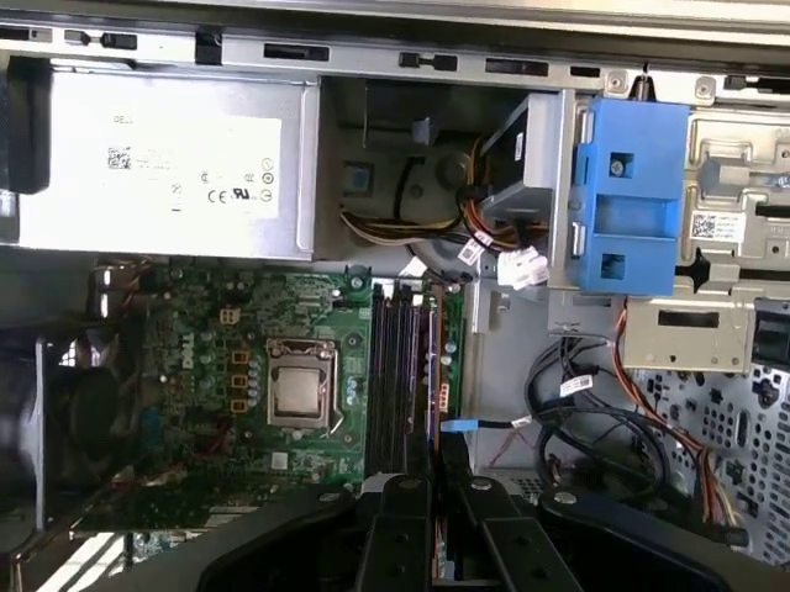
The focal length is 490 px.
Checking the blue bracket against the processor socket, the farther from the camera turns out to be the processor socket.
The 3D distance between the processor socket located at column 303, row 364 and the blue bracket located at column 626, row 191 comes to 24.6 centimeters.
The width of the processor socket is 4.9 centimeters.
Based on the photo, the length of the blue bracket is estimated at 8.1 centimeters.
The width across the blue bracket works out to 4.6 centimeters.
